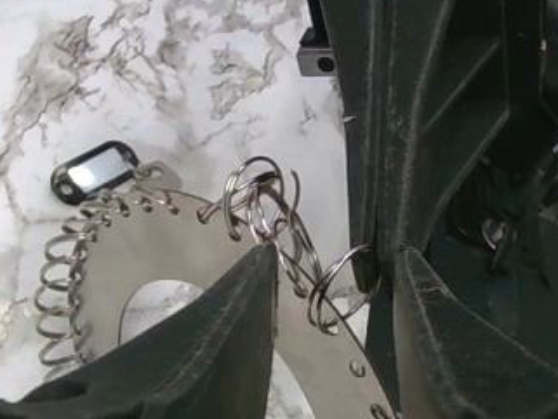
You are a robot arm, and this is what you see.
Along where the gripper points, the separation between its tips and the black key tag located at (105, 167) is 14 cm.
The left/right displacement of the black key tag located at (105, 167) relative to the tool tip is 12 cm to the left.
